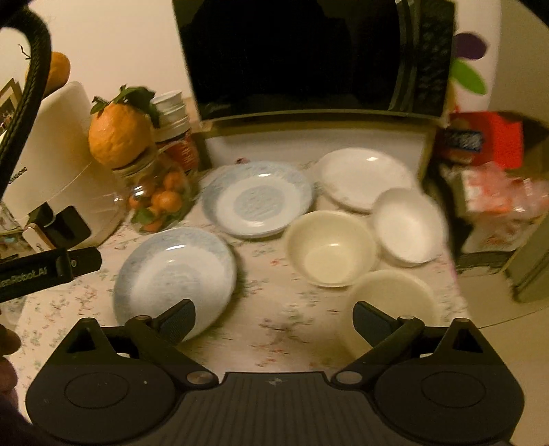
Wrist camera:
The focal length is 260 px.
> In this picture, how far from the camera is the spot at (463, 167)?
Roughly 49.5cm.
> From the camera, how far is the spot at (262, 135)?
Roughly 45.8cm.
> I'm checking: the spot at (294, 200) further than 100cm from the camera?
No.
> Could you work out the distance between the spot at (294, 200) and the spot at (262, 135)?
Roughly 15.8cm.
